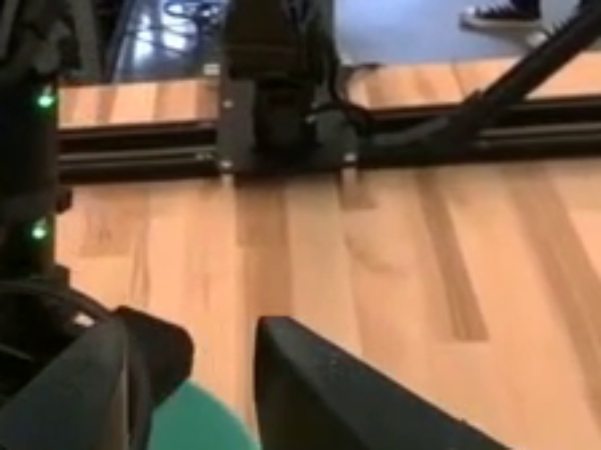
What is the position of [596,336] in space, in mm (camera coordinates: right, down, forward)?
(199, 77, 664)

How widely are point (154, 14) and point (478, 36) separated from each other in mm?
1118

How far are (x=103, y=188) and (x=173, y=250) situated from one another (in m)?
0.12

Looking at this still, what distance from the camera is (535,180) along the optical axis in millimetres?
815

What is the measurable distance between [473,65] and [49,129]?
717 millimetres

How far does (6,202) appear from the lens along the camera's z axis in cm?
32.4

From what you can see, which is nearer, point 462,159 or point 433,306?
point 433,306

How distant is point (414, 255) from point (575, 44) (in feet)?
0.74

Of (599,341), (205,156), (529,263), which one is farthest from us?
(205,156)

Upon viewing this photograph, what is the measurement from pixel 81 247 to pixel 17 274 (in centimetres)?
41.2

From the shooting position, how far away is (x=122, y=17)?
2.89m

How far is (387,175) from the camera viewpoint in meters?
0.83

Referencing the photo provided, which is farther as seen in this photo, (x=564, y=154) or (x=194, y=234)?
(x=564, y=154)

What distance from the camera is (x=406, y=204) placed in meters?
0.79

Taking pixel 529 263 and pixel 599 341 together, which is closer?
pixel 599 341

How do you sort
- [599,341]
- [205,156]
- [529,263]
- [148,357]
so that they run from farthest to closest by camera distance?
[205,156]
[529,263]
[599,341]
[148,357]

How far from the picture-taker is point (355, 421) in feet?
0.26

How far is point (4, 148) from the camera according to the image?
1.029 ft

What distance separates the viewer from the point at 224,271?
2.352 ft

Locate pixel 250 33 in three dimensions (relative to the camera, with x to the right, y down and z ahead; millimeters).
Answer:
(-42, -154, 703)

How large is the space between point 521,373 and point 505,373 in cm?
1.0

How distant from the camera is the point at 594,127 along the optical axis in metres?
0.86

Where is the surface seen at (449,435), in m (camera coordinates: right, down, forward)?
(0.012, 0.018, 0.078)
